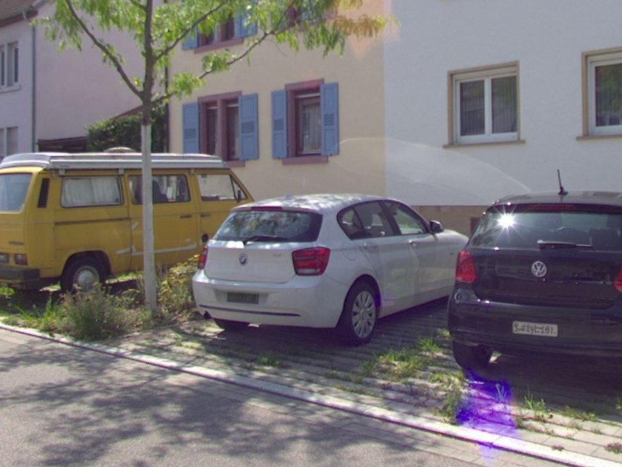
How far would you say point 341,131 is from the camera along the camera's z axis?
600 inches

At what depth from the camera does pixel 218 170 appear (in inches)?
465

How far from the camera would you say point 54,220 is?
9584 millimetres

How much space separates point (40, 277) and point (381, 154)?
7.42 metres

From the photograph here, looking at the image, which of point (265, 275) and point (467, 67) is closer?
point (265, 275)

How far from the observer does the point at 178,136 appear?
62.3 ft

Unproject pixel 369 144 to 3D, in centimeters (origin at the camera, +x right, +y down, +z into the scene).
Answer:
(123, -182, 1478)

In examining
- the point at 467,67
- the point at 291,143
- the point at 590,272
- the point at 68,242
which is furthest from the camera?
the point at 291,143

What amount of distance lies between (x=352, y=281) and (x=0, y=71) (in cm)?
2330

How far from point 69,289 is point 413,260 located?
485cm

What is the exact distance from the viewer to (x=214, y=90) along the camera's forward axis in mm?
17863

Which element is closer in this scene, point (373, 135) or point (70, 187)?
point (70, 187)

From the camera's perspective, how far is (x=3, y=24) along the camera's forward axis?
24.7 m

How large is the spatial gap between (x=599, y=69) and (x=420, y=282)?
21.1 ft

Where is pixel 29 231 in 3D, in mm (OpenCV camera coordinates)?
(-3618, -39, 9370)

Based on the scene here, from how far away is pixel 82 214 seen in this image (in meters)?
9.90

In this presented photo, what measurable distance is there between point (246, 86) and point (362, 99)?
141 inches

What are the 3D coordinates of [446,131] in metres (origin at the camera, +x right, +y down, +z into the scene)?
(2.62, -1.90, 13.49)

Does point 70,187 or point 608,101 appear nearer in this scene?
point 70,187

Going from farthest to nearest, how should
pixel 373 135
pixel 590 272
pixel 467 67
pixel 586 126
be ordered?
pixel 373 135 → pixel 467 67 → pixel 586 126 → pixel 590 272

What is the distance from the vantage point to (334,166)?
1545 cm

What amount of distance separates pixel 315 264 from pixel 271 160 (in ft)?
34.1

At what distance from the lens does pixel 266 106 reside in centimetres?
1673
